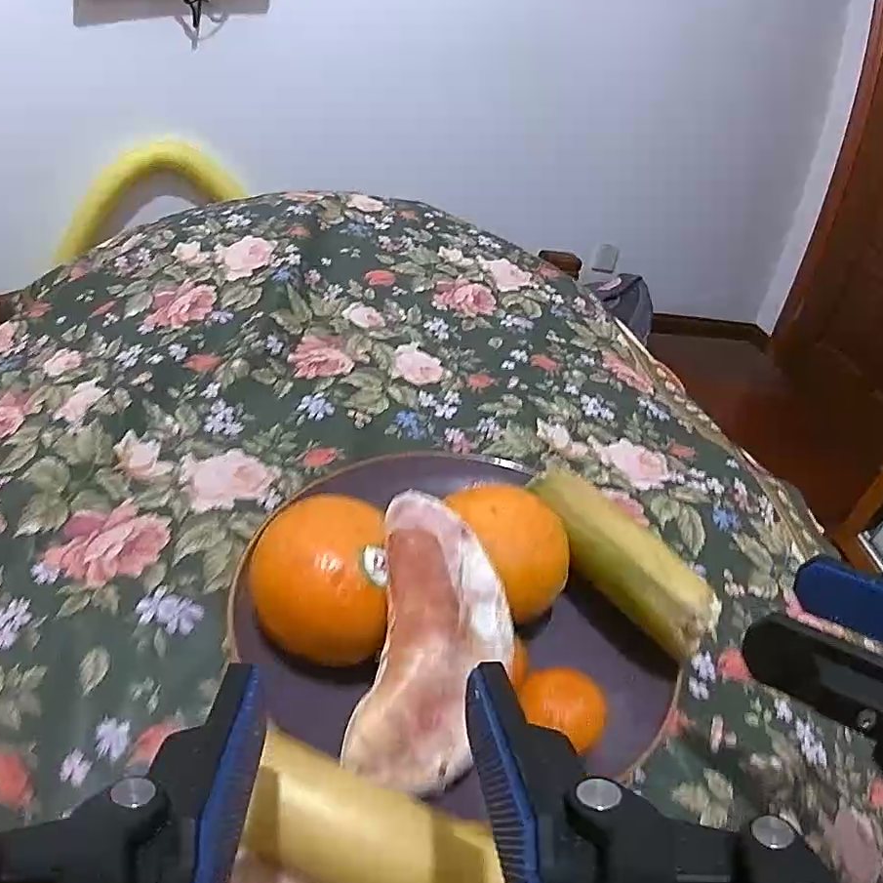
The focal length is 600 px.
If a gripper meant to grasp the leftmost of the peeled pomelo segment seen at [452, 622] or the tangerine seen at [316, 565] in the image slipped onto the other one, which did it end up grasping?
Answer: the peeled pomelo segment
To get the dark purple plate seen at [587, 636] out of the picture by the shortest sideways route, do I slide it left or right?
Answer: right
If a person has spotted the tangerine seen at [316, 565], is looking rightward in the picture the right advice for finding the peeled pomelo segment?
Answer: yes
